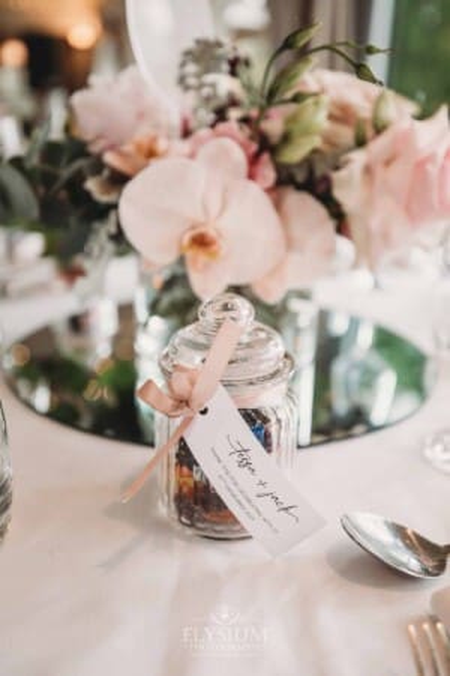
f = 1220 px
### Looking at this photo, what's the depth of point column 237, row 574?
1: 0.556 m
2: 0.255 m
1

### What distance is the jar lid located at column 248, row 352 from the camera at?
1: 0.565 m
2: 0.354 m
3: 0.221 m
1

### Which of the pink orchid located at column 204, row 218 and the paper gift tag located at column 249, row 478 is the camera farther from?
1: the paper gift tag
2: the pink orchid
2

### In this image, which is closer: the ribbon bow located at column 186, row 394 or point column 306, row 464?
1: the ribbon bow located at column 186, row 394
2: point column 306, row 464
1

### Say the depth of the glass candy jar located at column 240, row 380.
1: 0.311 m
2: 0.171 m
3: 0.566 m
4: 0.094 m
3

